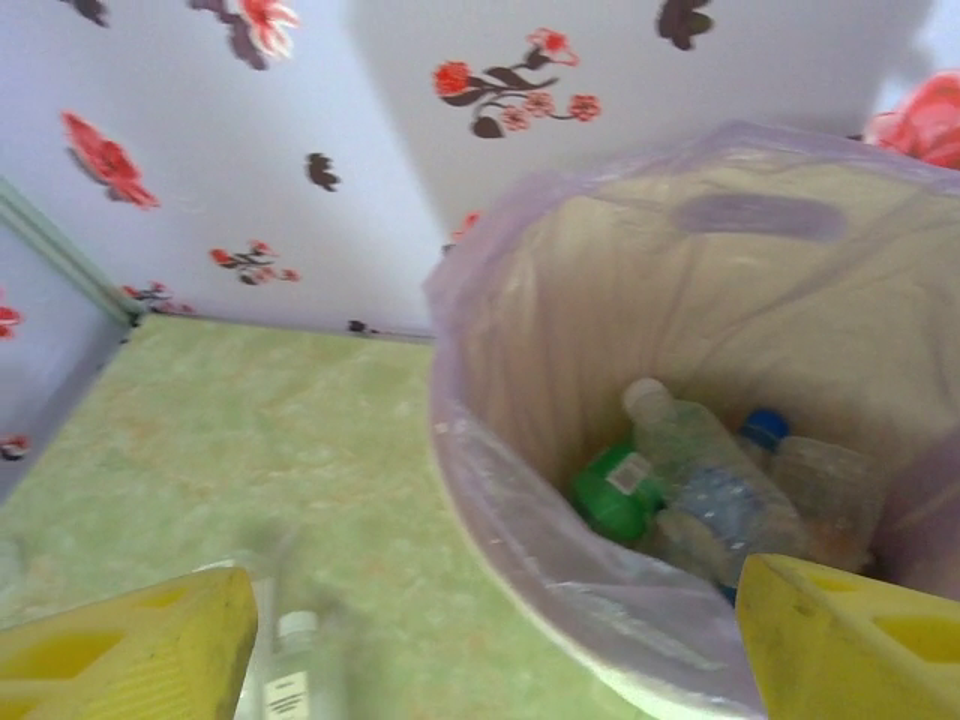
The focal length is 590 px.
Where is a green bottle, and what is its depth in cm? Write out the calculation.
Pixel: (618, 498)
Edge pixels: (591, 460), (647, 530)
Apparent span = √((647 − 591)² + (530 − 460)²) = 90 px
True span ≈ 6.1 cm
Distance from the camera = focal length × true span / apparent span = 590 × 6.1 / 90 = 40.0 cm
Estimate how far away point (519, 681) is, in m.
0.449
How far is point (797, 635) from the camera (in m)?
0.076
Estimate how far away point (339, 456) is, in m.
0.612
